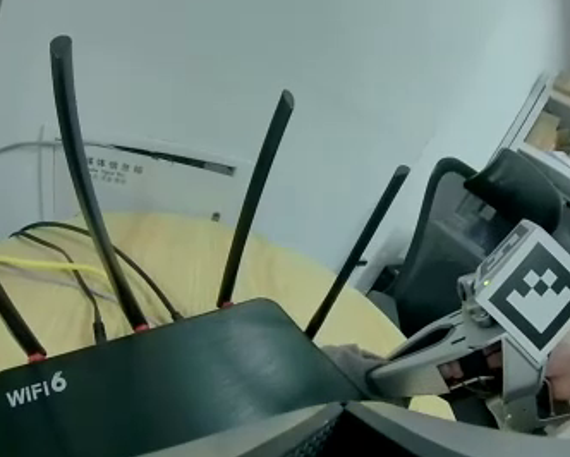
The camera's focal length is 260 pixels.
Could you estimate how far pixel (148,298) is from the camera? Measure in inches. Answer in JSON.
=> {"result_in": 10.5}
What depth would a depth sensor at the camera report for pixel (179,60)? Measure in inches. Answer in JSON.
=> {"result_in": 14.0}
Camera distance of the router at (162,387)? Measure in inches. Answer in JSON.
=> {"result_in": 6.0}
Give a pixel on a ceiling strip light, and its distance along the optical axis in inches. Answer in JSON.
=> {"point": null, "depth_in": null}
